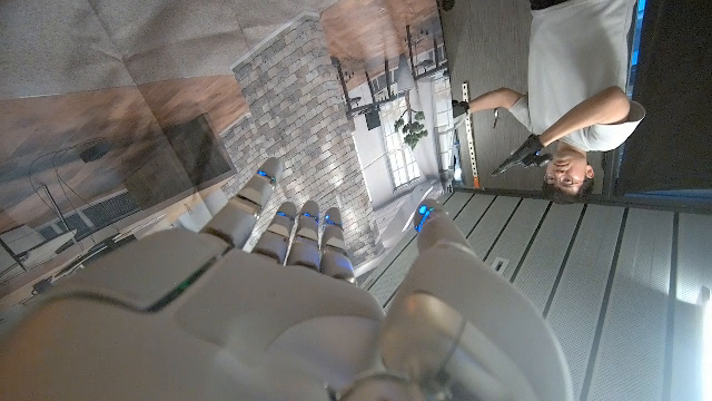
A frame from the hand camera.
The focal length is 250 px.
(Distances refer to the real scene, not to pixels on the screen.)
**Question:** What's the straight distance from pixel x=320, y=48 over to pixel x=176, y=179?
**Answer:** 18.3 in.

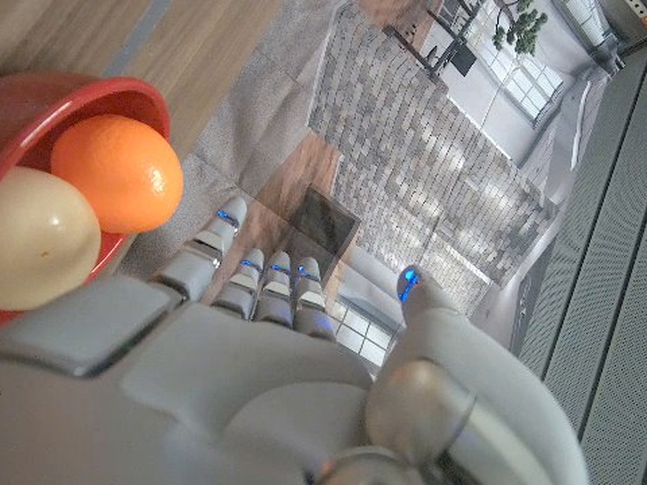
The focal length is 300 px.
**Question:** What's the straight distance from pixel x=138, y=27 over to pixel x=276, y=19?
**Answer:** 15.9 in.

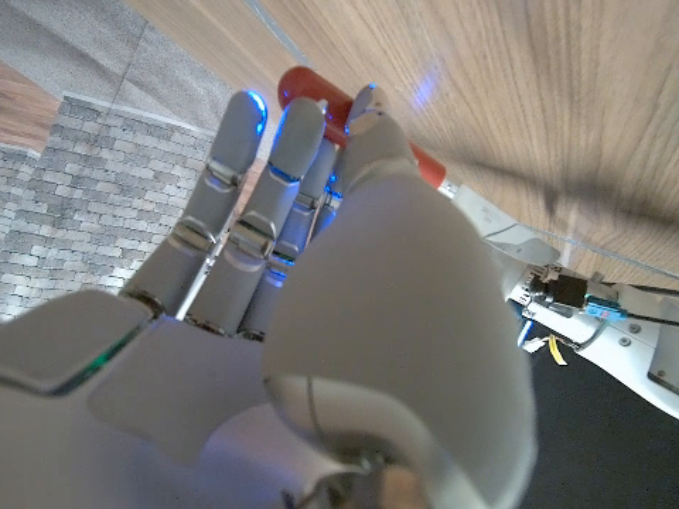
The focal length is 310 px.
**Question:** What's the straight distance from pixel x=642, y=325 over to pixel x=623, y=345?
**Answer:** 0.8 in.

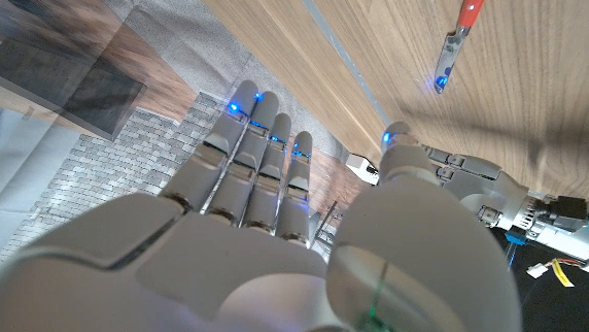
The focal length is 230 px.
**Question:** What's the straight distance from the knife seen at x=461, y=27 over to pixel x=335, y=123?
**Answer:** 17.6 in.

